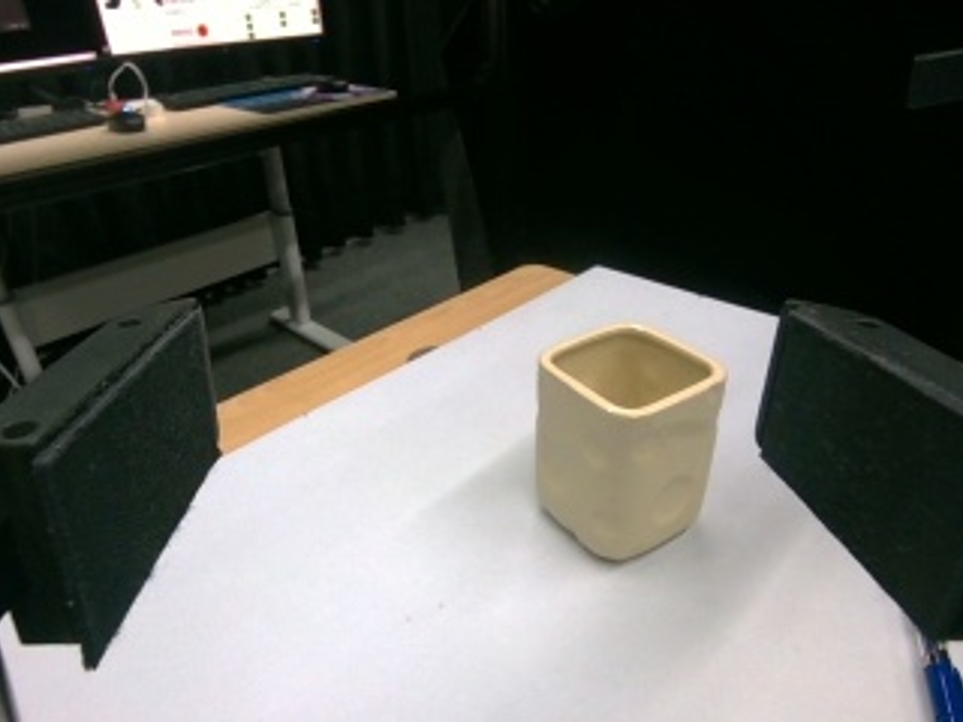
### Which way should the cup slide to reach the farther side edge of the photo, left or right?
left

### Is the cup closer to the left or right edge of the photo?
right

